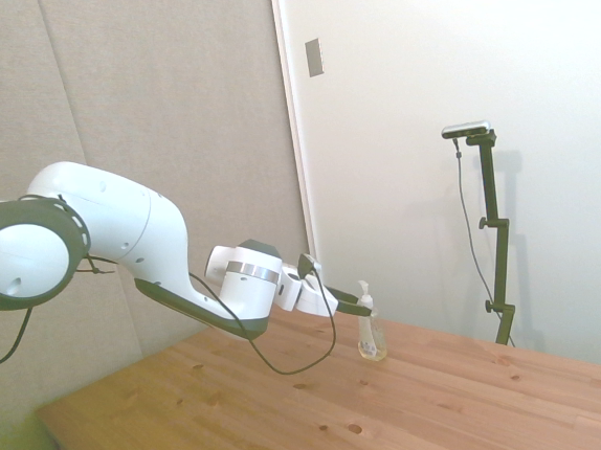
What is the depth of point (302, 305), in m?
0.80
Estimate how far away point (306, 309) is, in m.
0.80
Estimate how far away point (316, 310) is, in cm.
80.2
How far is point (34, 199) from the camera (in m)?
0.43
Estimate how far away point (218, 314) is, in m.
0.67
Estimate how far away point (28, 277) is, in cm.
39.7
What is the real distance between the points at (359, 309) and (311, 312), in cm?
12.6
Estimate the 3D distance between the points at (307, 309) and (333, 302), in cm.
5.2
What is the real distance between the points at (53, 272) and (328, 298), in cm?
47.7
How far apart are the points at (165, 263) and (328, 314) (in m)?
0.34
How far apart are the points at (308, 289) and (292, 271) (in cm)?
6.5
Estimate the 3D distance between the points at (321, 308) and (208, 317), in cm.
22.7
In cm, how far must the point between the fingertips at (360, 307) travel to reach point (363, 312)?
4.9
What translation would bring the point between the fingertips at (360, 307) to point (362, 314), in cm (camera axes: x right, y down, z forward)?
0.1, 0.9, -4.9
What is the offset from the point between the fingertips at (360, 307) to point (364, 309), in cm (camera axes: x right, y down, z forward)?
0.6, -0.2, -5.0
